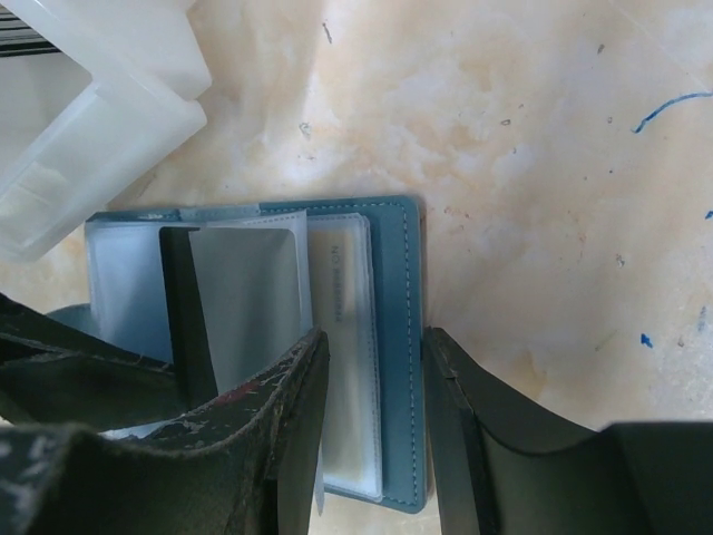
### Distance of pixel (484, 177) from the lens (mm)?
Estimated at 137 millimetres.

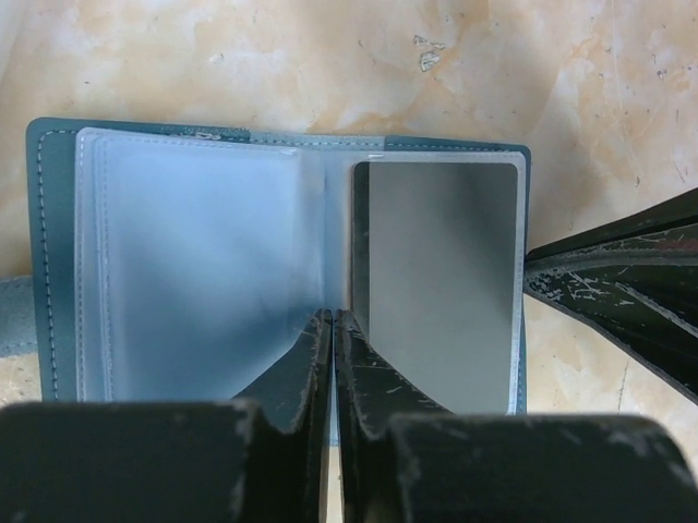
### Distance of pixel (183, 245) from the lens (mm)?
Estimated at 131 millimetres.

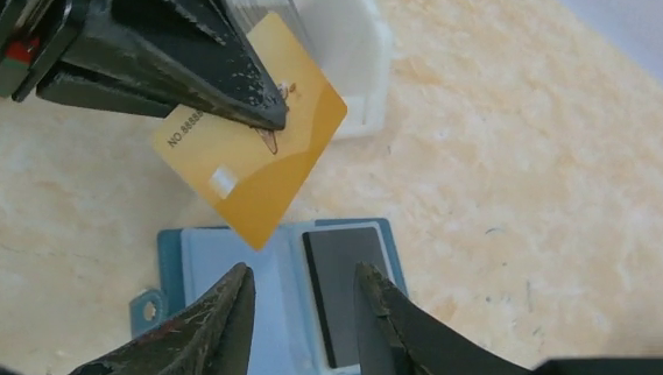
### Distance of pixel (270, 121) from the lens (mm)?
Estimated at 182 millimetres.

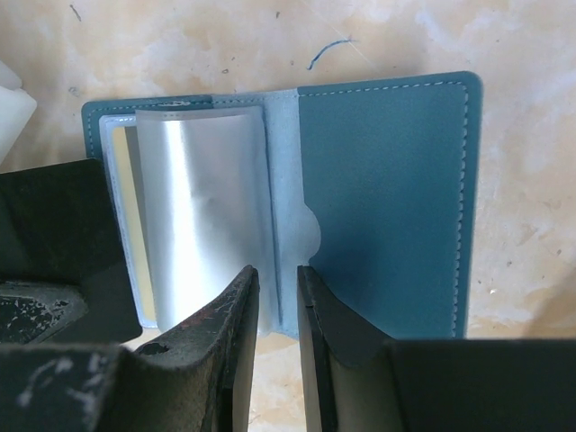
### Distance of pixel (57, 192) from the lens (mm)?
Estimated at 152 millimetres.

